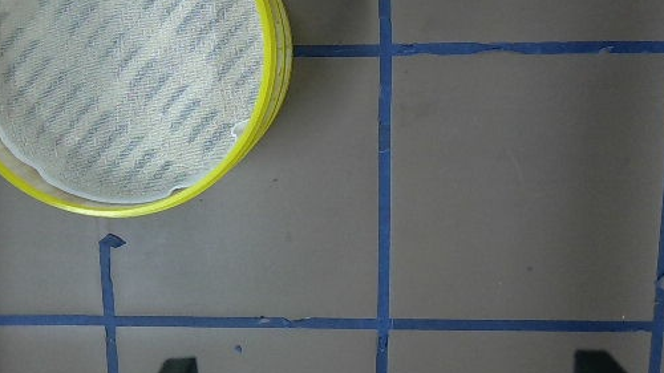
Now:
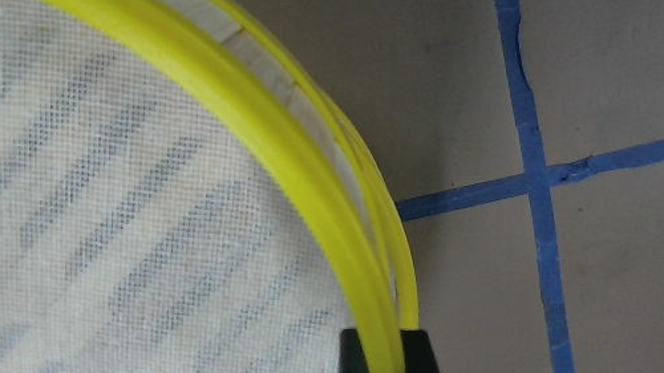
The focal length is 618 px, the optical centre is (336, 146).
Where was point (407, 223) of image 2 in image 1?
[312, 58]
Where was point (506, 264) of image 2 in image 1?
[362, 94]
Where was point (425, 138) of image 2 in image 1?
[330, 13]
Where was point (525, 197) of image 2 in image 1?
[378, 58]
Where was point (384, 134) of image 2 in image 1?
[309, 6]
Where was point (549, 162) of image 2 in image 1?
[393, 41]
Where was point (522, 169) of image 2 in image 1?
[378, 41]
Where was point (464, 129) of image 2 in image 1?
[351, 13]
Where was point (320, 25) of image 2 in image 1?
out of view
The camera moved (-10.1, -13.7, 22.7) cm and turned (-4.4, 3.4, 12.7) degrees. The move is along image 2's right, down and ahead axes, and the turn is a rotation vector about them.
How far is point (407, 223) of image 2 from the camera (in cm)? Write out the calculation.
In image 1: (312, 58)
Lens distortion: small
Without the rotation = (312, 58) rotated by (4.4, -3.4, -12.7) degrees = (250, 20)
Shift in y = 20 − 223 = -203 px
Pixels from centre = 20 − 146 = -126 px
Depth = (focal length × move down − pixels from centre × move ahead) / shift = (618 × (-13.7) − (-126) × 22.7) / (-203) = (-8466.6 − (-2860.2)) / (-203) = -5606.4 / (-203) = 27.6 cm
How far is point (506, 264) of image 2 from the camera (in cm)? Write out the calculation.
In image 1: (362, 94)
Lens distortion: small
Without the rotation = (362, 94) rotated by (4.4, -3.4, -12.7) degrees = (308, 46)
Shift in y = 46 − 264 = -218 px
Pixels from centre = 46 − 146 = -100 px
Depth = (focal length × move down − pixels from centre × move ahead) / shift = (618 × (-13.7) − (-100) × 22.7) / (-218) = (-8466.6 − (-2270)) / (-218) = -6196.6 / (-218) = 28.4 cm
